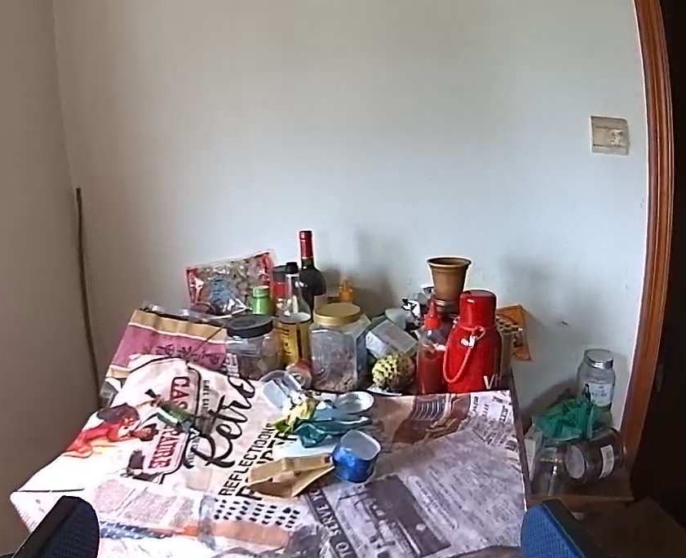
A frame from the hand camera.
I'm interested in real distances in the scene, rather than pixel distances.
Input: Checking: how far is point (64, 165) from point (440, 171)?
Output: Around 1.039 m, point to point.
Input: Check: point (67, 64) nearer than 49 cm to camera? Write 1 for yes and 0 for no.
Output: 0
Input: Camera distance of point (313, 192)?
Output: The camera is 1.182 m from point (313, 192).
